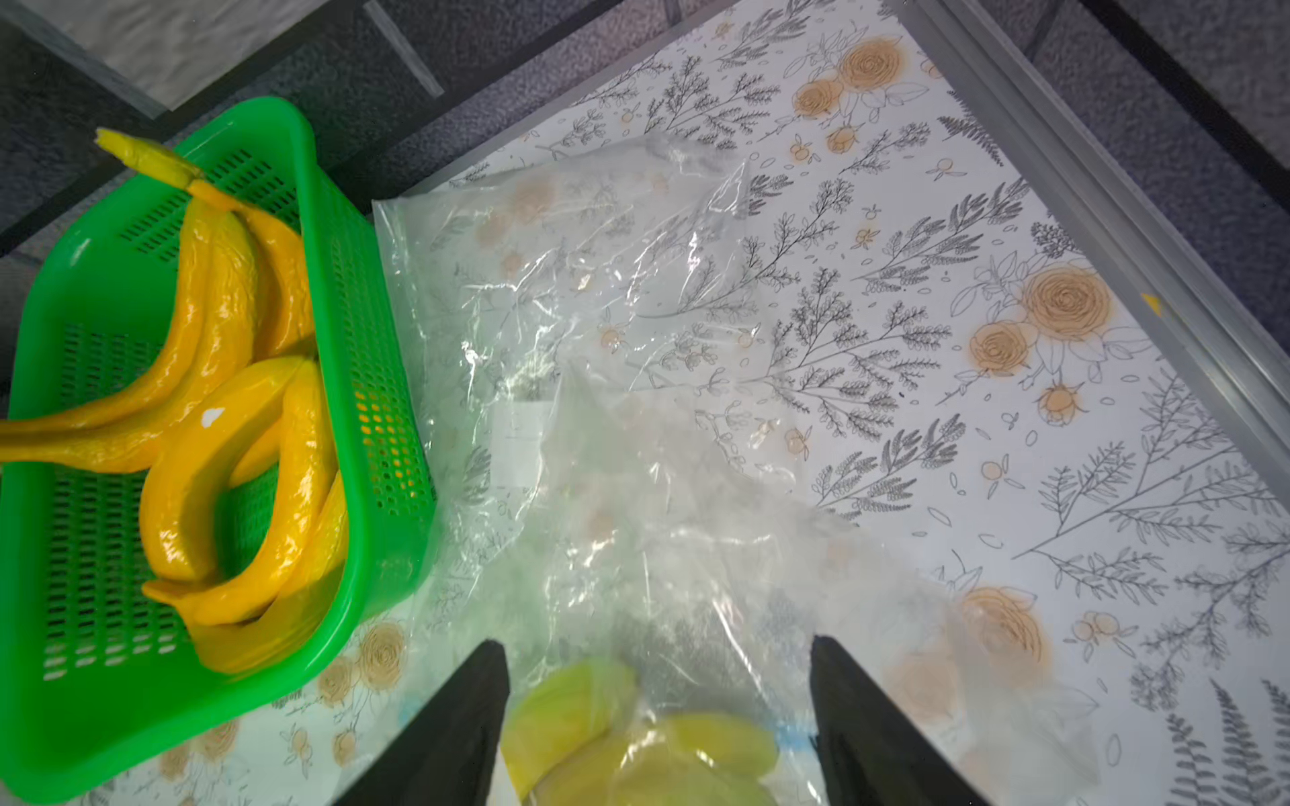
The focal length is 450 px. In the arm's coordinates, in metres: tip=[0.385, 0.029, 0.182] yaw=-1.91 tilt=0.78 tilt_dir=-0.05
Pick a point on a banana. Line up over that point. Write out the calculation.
Banana: at (185, 482)
Spot straight below the gripper: (735, 590)
Gap right in the image ≈ -0.364 m
Gap up in the image ≈ 0.058 m
Image right, in the arm's axes = (cos(yaw), sin(yaw)) = (cos(-1.91), sin(-1.91)) = (-0.333, -0.943)
Image up, in the arm's axes = (-sin(yaw), cos(yaw)) = (0.943, -0.333)
Move = gap right * image right + gap up * image up = -0.364 * (-0.333, -0.943) + 0.058 * (0.943, -0.333) = (0.176, 0.324) m
Target = tip + move = (0.385, 0.029) + (0.176, 0.324) = (0.561, 0.353) m
Distance to move = sqrt(0.176^2 + 0.324^2) = 0.369 m
Already lined up (within 0.02 m)? 0.369 >= 0.02, so no
